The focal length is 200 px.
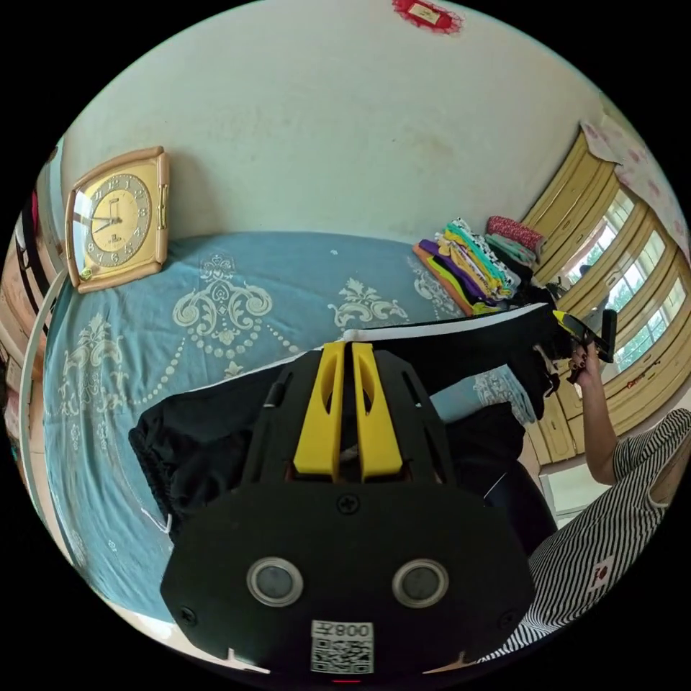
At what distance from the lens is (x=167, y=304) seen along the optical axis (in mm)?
367

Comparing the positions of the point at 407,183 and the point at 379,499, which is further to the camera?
the point at 407,183

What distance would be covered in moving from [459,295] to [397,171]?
0.552 meters

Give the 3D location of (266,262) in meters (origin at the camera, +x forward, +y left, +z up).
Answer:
(0.529, 0.232, 0.254)

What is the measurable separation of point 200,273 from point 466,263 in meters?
0.929

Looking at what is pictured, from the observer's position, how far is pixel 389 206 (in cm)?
70.4

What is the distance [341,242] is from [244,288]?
1.368 feet

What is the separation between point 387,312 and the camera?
1.942ft

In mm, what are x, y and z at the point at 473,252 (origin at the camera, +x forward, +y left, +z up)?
(678, -518, 400)

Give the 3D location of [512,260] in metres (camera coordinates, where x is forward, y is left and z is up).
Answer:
(0.842, -0.934, 0.505)

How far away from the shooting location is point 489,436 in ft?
1.463

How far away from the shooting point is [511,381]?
60.7 centimetres

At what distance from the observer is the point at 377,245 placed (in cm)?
78.6

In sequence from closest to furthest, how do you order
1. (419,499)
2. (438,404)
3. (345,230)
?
(419,499), (438,404), (345,230)

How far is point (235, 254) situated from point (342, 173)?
441 millimetres

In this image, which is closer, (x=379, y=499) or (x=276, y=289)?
(x=379, y=499)

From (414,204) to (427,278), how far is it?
34.7 centimetres

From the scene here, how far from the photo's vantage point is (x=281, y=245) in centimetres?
58.5

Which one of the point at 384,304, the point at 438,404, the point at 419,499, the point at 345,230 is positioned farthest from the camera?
the point at 345,230

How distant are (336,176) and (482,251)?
625mm

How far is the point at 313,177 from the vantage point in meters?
0.510

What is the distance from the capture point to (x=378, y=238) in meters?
0.827
